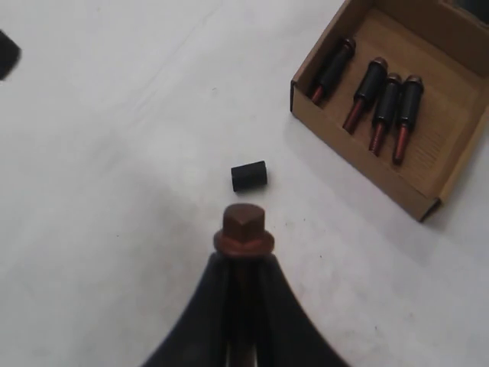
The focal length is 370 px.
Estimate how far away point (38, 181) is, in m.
0.333
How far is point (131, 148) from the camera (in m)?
0.338
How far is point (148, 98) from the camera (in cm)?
35.7
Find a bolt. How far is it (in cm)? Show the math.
Position in the image: (243, 237)
Edges: (244, 203), (244, 256)
Apparent size = 256 - 203 = 53 px
Real size ≈ 1.6 cm
Distance = focal length × real size / apparent size = 370 × 1.6 / 53 = 11.2 cm
